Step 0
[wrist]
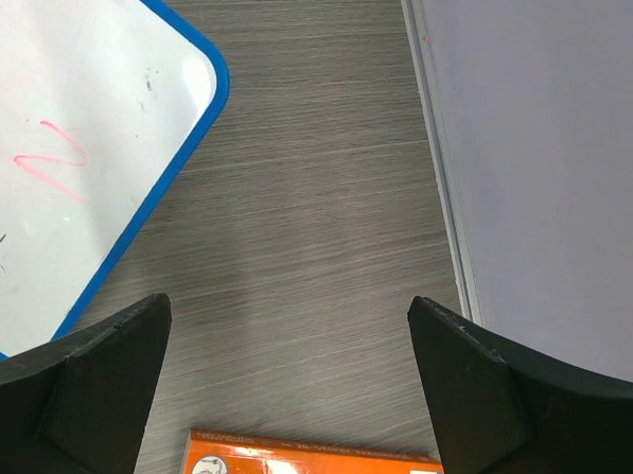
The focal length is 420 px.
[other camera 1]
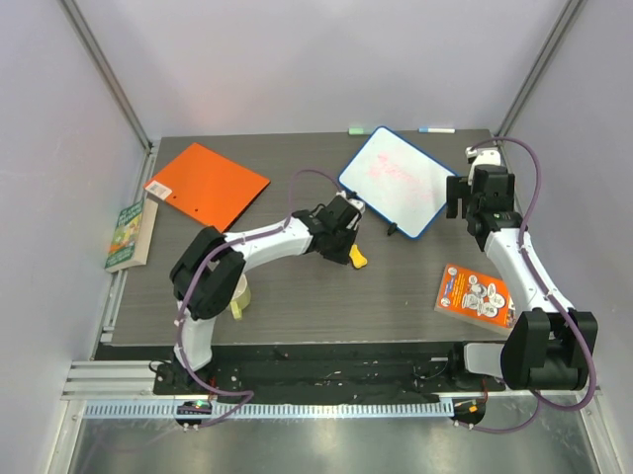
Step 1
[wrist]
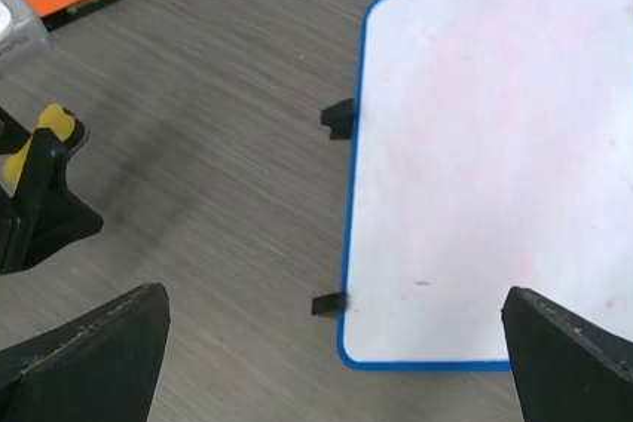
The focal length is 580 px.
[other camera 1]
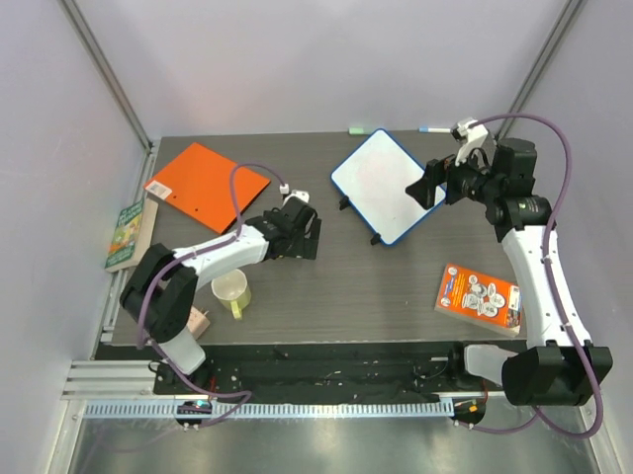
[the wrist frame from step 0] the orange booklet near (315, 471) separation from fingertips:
19.2 centimetres
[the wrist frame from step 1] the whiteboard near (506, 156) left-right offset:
Right by 10.0 centimetres
